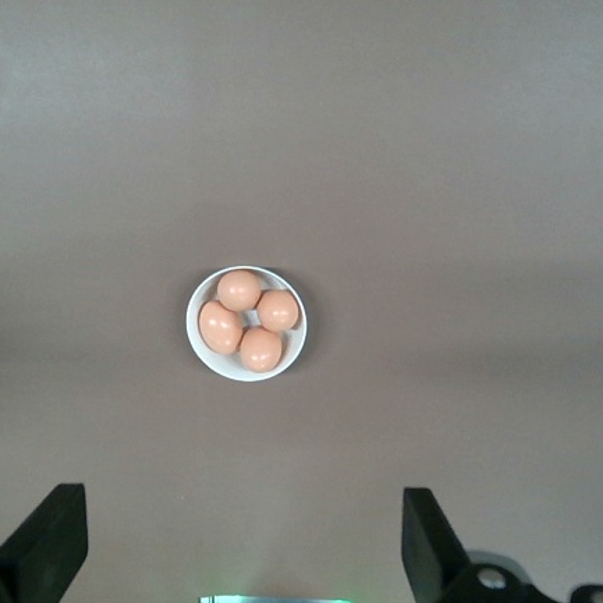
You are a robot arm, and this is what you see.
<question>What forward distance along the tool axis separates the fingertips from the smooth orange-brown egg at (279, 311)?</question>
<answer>Around 14.1 inches to go.</answer>
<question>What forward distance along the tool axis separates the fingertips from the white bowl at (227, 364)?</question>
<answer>Around 15.2 inches to go.</answer>
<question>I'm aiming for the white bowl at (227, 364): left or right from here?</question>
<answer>Left, no doubt.</answer>
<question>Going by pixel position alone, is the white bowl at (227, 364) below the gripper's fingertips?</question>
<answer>No.</answer>
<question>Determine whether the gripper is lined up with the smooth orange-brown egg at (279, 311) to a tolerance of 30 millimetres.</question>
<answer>yes</answer>
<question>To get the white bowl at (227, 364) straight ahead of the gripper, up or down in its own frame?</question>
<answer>Shift down.</answer>
